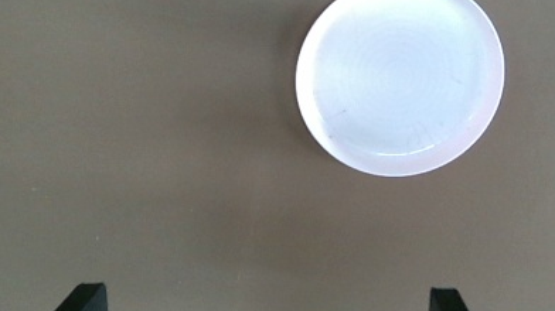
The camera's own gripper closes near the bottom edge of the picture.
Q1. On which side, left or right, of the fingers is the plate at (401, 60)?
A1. Right

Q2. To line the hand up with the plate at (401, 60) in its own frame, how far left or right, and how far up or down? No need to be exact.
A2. 10 cm right / 6 cm up

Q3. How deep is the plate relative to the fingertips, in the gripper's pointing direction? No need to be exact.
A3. 34 cm

